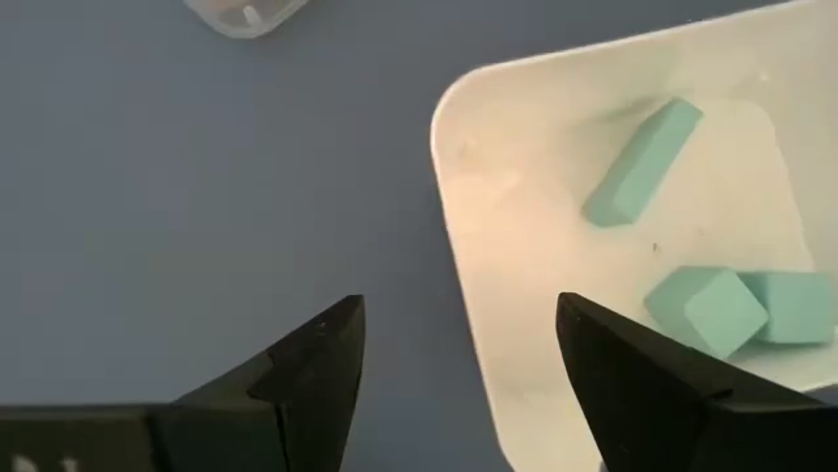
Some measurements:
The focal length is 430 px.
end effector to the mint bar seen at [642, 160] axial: 0.090 metres.
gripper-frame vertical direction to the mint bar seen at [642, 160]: Up.
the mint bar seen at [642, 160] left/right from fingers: Right: 0.086 metres.
